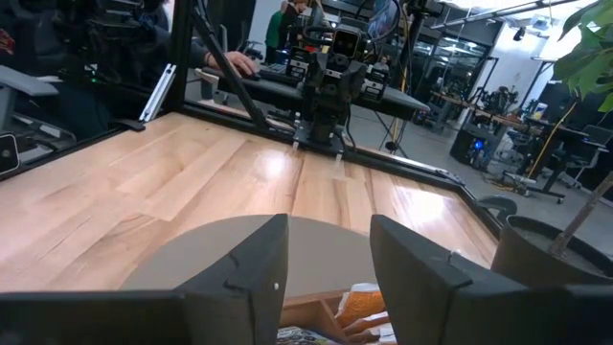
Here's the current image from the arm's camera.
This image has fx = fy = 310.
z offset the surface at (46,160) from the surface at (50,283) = 15.9cm
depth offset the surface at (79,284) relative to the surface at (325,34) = -35.3cm
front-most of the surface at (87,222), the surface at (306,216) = the surface at (87,222)
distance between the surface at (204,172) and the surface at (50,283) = 27.7cm
